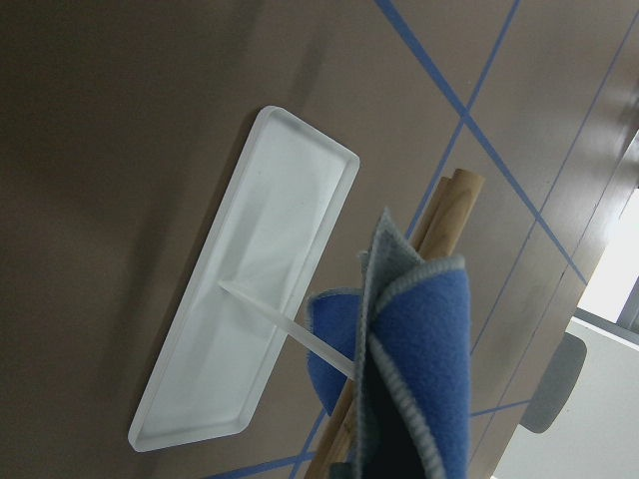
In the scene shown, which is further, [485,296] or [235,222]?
[485,296]

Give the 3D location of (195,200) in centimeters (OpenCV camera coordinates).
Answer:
(-7.4, -2.5, 27.6)

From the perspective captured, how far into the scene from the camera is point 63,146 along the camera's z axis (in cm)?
21.3

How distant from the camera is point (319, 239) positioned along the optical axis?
0.369 meters

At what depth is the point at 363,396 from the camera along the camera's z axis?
0.155 meters

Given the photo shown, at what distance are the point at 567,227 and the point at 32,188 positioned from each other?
0.996m

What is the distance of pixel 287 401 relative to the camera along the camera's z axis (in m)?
0.433

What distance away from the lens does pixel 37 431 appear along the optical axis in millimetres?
257

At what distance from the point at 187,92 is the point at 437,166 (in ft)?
0.969

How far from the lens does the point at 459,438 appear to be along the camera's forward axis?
0.151m

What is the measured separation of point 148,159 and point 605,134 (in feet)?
3.130

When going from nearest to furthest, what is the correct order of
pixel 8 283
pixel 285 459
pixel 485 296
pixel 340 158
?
1. pixel 8 283
2. pixel 340 158
3. pixel 285 459
4. pixel 485 296

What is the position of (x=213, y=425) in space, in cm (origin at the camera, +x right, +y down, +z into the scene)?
(-8.4, 14.3, 36.3)

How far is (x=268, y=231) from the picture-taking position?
0.329 meters

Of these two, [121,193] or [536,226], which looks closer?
[121,193]

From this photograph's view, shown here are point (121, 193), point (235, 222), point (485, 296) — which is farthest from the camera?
point (485, 296)

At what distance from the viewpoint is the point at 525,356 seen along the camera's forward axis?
3.776ft

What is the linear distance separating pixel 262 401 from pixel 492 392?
2.589ft

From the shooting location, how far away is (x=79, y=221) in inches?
9.08

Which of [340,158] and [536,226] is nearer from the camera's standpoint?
[340,158]

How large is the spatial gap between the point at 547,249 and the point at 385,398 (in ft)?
2.858

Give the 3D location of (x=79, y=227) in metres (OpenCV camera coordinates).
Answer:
(-0.120, -0.008, 0.232)

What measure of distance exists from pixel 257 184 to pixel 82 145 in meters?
0.112
